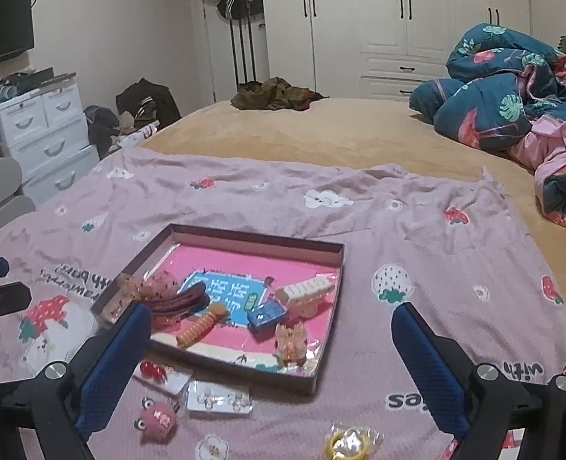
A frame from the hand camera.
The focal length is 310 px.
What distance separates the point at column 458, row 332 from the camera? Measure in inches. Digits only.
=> 12.9
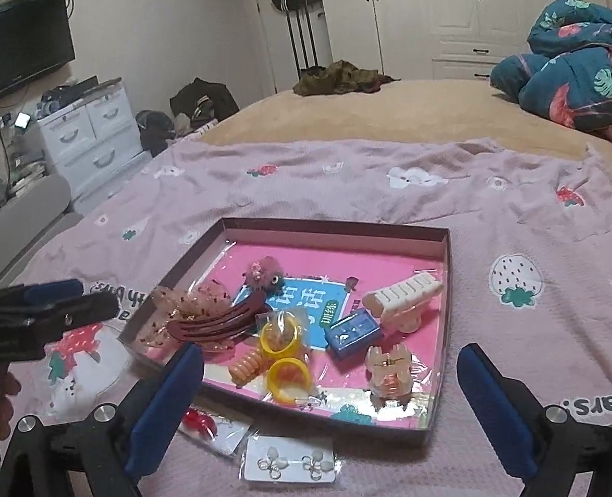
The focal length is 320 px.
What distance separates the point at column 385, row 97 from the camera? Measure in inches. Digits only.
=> 43.4
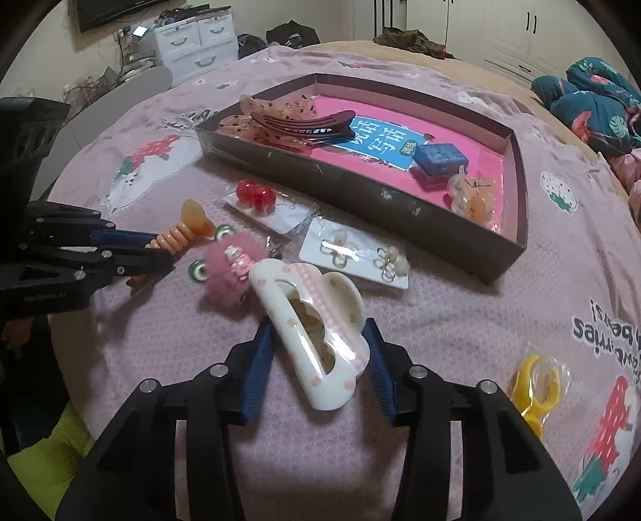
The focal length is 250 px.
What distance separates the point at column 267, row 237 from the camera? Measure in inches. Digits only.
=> 6.3
